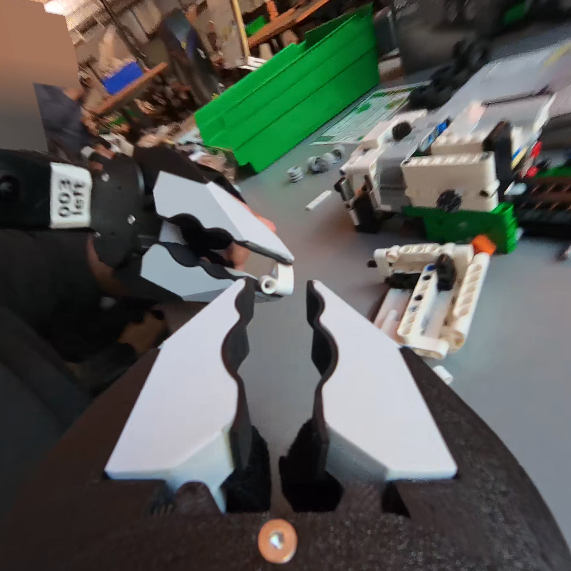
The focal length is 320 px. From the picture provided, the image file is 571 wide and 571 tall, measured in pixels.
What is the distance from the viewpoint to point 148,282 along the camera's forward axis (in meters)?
0.206

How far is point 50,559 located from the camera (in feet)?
0.152

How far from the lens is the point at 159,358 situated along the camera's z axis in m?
0.089

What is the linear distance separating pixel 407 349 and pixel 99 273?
43.2 cm

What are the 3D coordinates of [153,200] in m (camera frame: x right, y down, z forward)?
(-0.081, -0.050, 0.206)

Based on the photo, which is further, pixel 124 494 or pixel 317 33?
pixel 317 33

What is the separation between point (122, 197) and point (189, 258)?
6.3cm

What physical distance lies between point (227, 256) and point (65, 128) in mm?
2569

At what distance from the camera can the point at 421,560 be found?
44 millimetres

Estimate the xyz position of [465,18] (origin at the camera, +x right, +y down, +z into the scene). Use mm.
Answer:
(231, -340, 459)

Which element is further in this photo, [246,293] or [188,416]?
[246,293]

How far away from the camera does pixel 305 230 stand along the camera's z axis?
0.351 meters

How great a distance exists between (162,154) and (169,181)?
0.74 inches

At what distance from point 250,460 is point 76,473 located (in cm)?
13.6

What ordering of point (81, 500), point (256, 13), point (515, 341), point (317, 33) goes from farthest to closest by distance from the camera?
point (256, 13)
point (317, 33)
point (515, 341)
point (81, 500)

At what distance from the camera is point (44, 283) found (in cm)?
37.7

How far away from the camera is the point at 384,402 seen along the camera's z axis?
7.5cm

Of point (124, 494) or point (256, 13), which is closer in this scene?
point (124, 494)

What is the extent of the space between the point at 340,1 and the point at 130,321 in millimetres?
3593

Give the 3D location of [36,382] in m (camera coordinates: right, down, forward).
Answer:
(-0.203, 0.080, 0.256)

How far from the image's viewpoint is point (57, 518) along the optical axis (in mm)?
52

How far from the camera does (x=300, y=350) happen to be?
0.230m

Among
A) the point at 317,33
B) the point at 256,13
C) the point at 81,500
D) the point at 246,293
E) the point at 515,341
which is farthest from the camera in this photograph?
the point at 256,13
